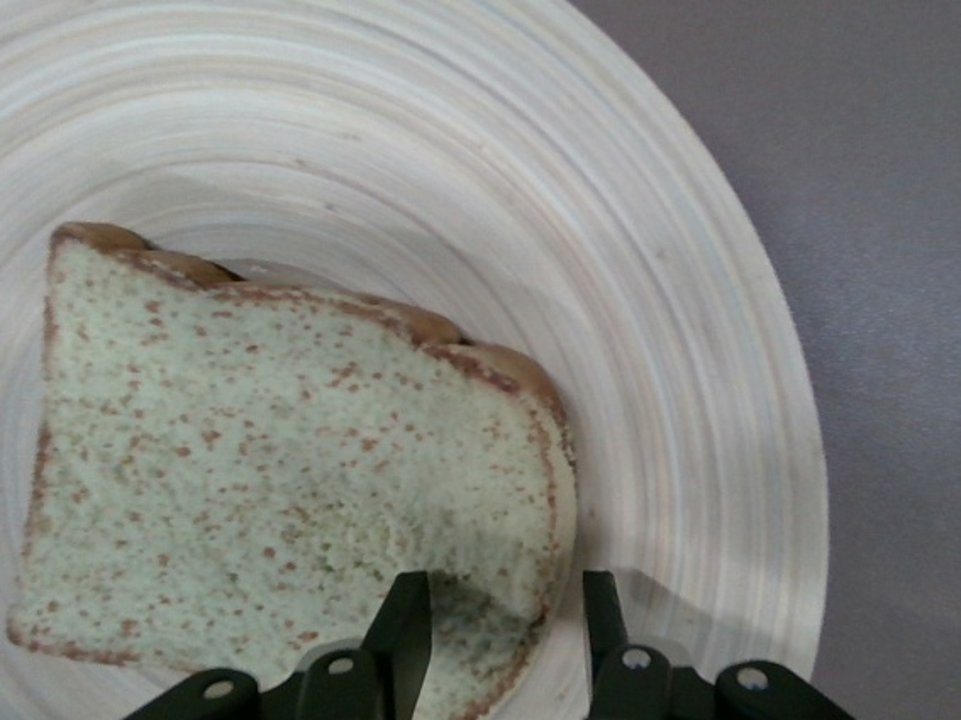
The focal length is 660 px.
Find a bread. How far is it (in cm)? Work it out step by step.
Position in the image: (261, 449)
Edges: (41, 431), (572, 542)
Size in pixels = sqrt((572 - 41)^2 + (542 - 431)^2) = 542 px
Actual size ≈ 13.3 cm
Depth = focal length * actual size / size in pixels = 660 * 13.3 / 542 = 16.2 cm
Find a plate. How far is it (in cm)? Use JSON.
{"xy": [409, 129], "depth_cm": 15.3}
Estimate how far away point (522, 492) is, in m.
0.151
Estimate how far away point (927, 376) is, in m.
0.175
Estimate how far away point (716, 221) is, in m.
0.135
